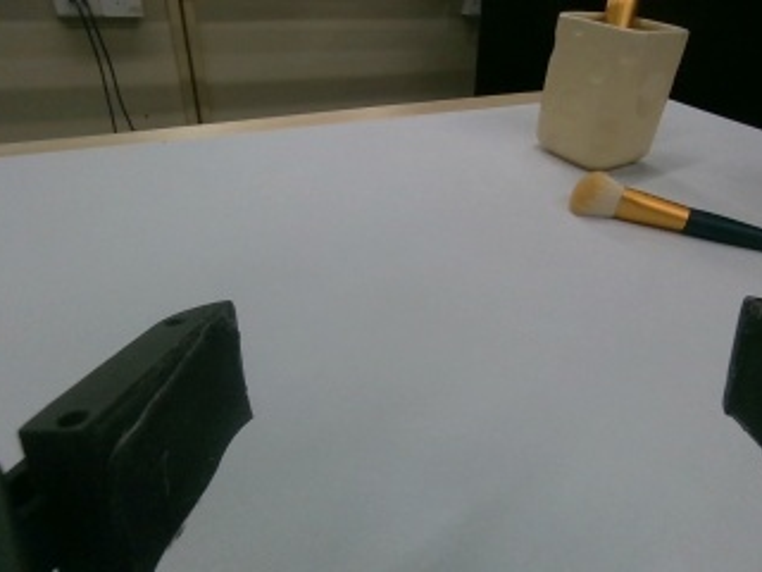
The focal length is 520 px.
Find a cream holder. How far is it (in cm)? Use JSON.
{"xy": [613, 65], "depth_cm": 37.9}
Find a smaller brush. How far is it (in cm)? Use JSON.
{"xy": [606, 199], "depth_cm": 35.0}
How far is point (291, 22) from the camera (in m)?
1.420
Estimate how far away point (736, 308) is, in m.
0.283
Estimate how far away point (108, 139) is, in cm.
44.3
